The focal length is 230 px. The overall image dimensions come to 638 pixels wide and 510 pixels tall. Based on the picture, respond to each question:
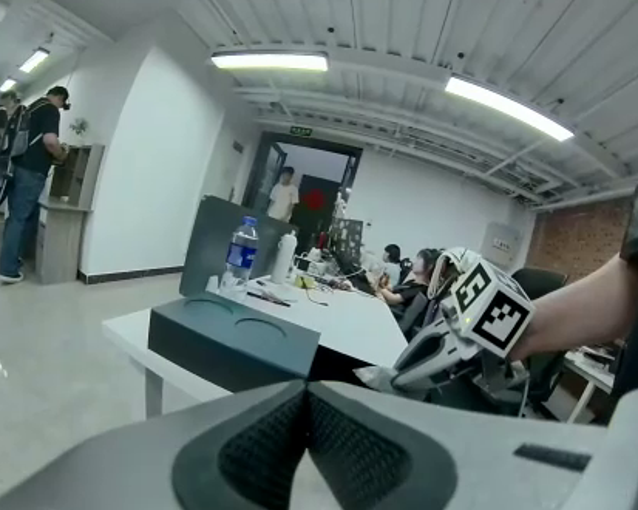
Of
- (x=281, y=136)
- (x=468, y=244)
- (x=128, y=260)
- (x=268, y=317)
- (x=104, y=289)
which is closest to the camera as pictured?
(x=268, y=317)

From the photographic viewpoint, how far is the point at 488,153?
8.472 ft

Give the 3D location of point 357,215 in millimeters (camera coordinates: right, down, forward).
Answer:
(627, -643, 3758)

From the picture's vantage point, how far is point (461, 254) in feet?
4.928

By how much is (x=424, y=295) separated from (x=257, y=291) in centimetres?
127.2

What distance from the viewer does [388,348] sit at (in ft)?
2.007

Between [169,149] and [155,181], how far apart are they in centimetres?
39.3

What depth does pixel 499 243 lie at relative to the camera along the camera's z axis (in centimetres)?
323.9

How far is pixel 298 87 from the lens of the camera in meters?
2.745

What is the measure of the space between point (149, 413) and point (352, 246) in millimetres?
1305

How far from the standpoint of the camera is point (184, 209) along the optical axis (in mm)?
2727

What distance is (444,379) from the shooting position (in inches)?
9.71

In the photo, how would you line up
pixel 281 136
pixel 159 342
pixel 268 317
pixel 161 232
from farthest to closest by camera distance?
pixel 281 136 → pixel 161 232 → pixel 268 317 → pixel 159 342

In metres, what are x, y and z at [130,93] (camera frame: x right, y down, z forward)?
(-1.625, -1.466, 1.479)

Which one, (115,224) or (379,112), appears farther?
(379,112)

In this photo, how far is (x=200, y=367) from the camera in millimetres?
271

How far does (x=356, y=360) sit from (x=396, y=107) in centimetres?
311.0

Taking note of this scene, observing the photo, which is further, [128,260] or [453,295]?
[128,260]

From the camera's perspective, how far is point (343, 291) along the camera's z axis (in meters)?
1.215

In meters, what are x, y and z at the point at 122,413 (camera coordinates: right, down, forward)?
(-0.881, 0.705, 0.711)

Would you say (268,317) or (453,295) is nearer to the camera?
(453,295)

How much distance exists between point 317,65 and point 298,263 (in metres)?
1.695

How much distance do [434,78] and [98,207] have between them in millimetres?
3198
